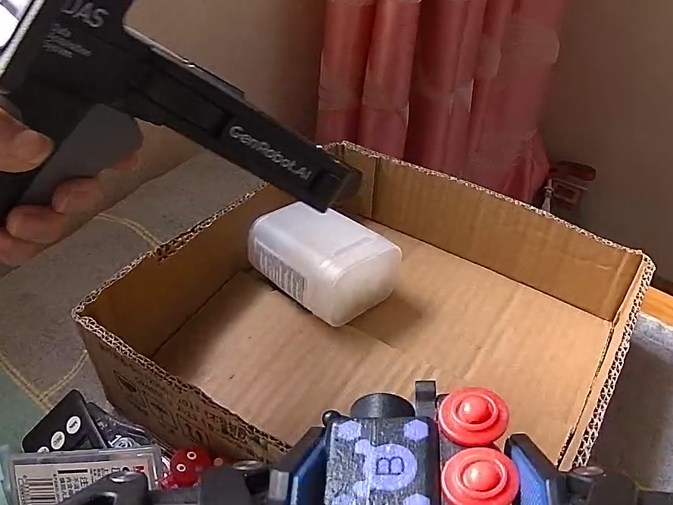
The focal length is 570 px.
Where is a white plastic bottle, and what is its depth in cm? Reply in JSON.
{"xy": [326, 263], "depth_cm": 33.9}
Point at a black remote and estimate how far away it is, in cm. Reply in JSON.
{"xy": [65, 434], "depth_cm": 26.5}
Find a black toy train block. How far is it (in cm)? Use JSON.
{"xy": [383, 479], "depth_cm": 11.9}
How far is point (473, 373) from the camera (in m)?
0.344
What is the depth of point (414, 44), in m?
0.633
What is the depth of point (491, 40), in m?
0.735
